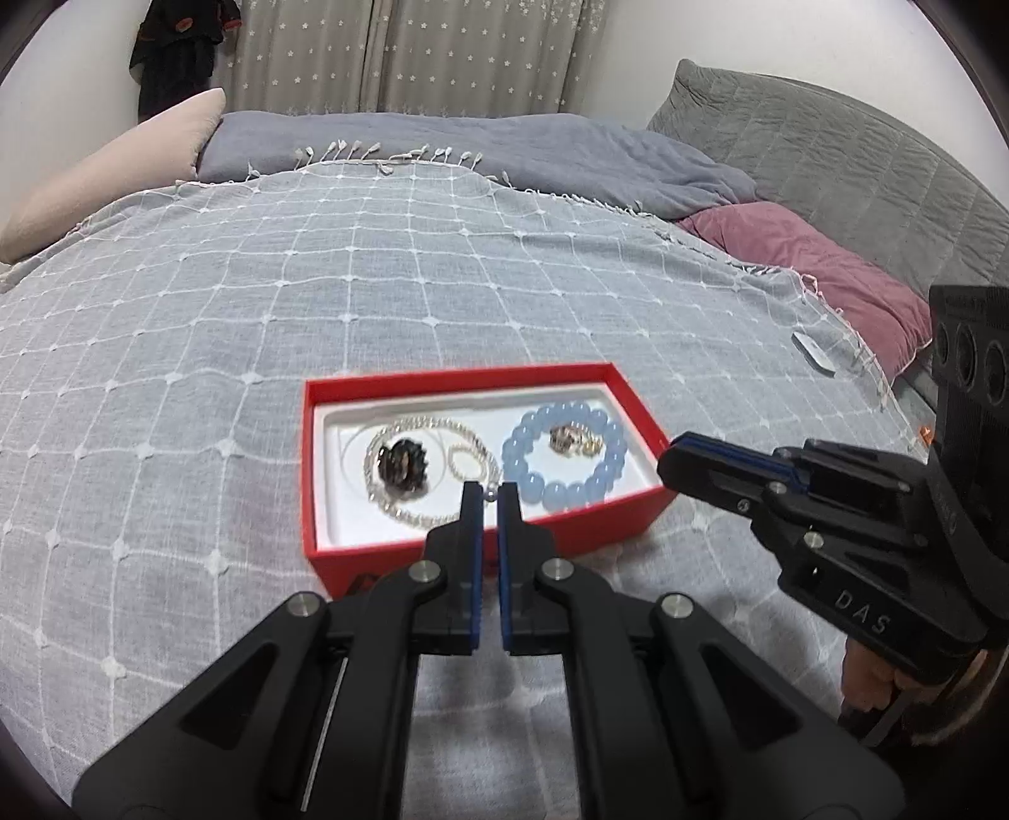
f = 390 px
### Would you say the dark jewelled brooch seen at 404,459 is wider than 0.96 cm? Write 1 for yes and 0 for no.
1

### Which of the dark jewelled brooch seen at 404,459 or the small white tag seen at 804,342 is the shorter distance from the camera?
The dark jewelled brooch, by the look of it.

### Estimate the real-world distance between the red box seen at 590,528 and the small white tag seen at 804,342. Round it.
Close to 58 cm.

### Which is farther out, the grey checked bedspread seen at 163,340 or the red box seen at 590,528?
The farther one is the grey checked bedspread.

